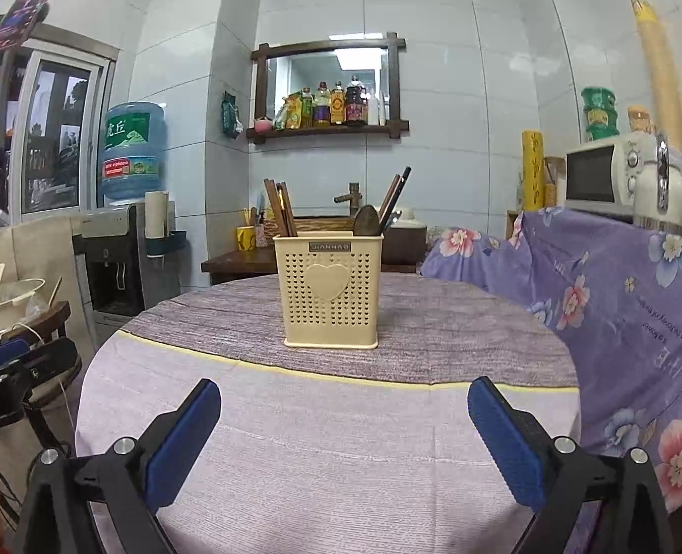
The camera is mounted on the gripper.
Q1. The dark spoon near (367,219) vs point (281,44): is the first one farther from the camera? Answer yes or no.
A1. no

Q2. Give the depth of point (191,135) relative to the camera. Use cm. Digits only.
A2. 106.2

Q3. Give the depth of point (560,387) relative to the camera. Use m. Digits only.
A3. 0.286

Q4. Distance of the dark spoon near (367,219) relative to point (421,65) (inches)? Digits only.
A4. 52.1

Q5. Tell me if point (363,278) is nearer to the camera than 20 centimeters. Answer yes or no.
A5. no

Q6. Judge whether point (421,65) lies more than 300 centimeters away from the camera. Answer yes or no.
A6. no

